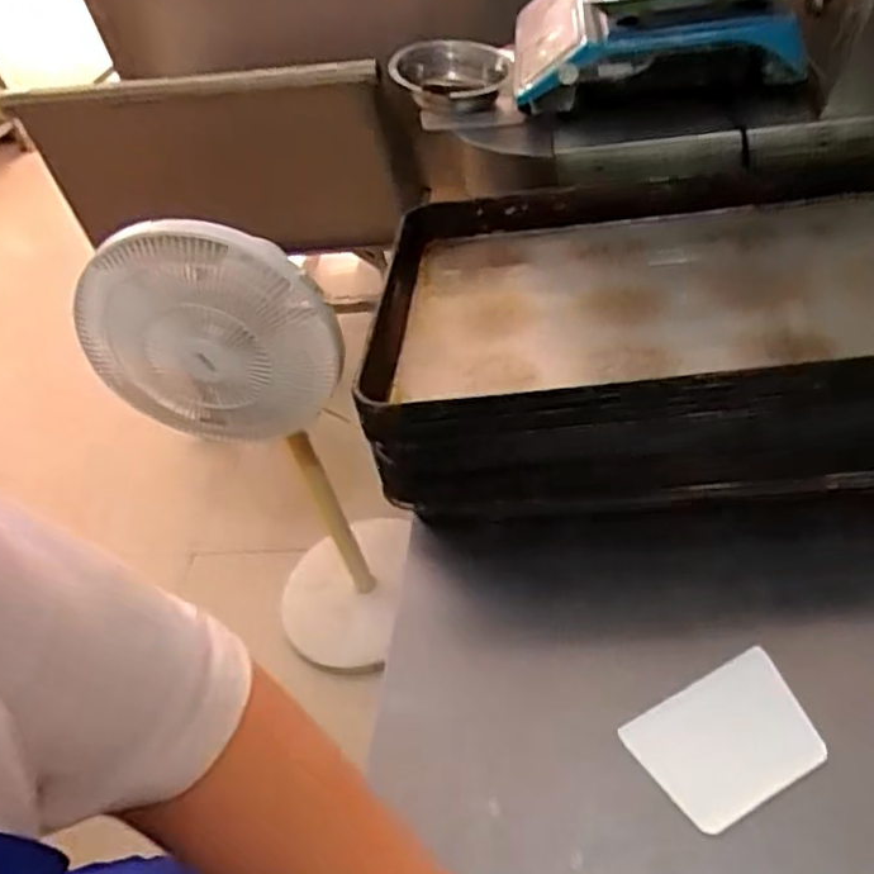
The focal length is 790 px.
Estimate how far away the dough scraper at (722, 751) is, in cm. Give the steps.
Endpoints: (659, 786), (796, 697)
True size ≈ 12.1 cm
Apparent size = √((796 - 659)² + (786 - 697)²) = 163 px
Distance from the camera = focal length · true size / apparent size = 790 · 12.1 / 163 = 58.6 cm
